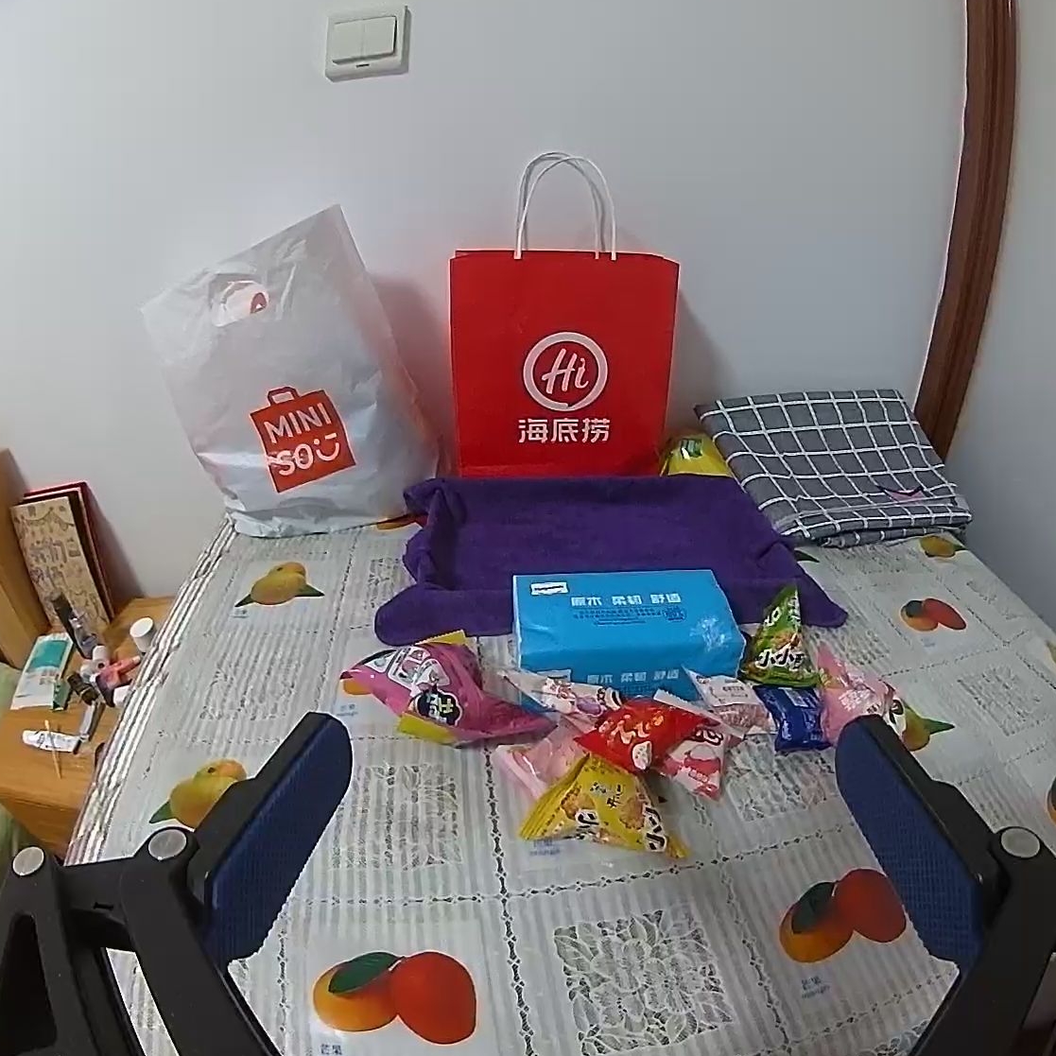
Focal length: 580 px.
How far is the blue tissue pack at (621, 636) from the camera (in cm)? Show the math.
Actual span ~ 15.2 cm
Endpoints: (515, 640), (740, 633)
Apparent span = sqrt((740 - 515)**2 + (640 - 633)**2) = 225 px
Distance = focal length * actual span / apparent span = 580 * 15.2 / 225 = 39.2 cm
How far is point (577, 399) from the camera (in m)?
0.58
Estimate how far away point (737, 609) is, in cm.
48.1
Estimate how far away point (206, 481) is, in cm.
64.1
